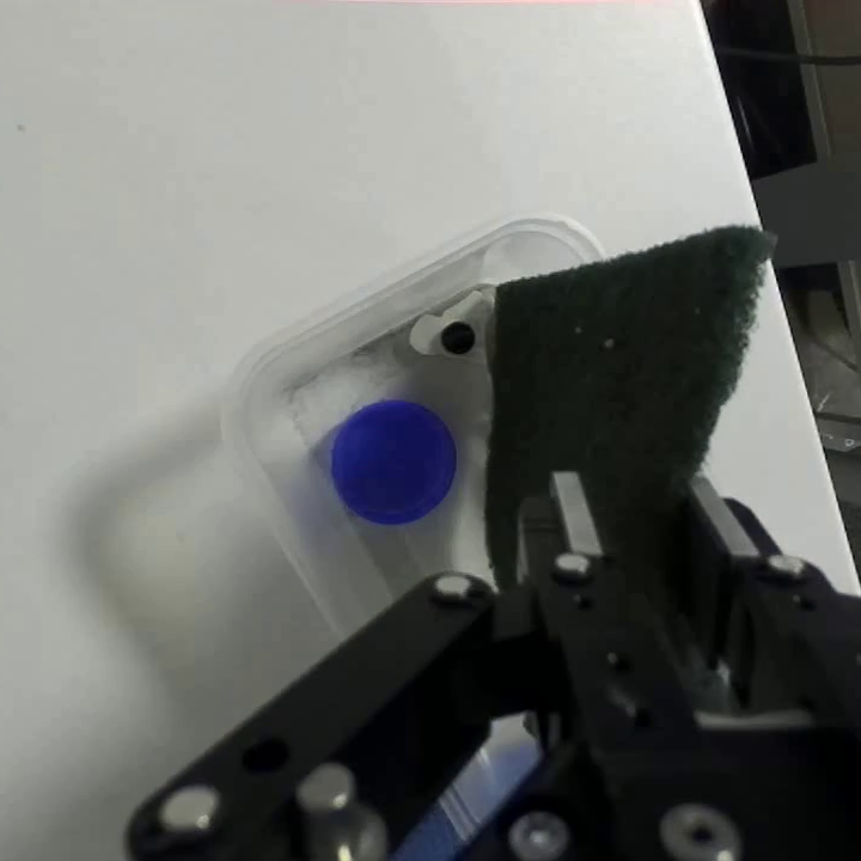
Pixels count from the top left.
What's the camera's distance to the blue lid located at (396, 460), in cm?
26.9

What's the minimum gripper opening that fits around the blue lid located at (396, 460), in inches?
1.6

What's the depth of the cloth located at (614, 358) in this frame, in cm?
17.0

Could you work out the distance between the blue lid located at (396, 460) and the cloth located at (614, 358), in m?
0.115

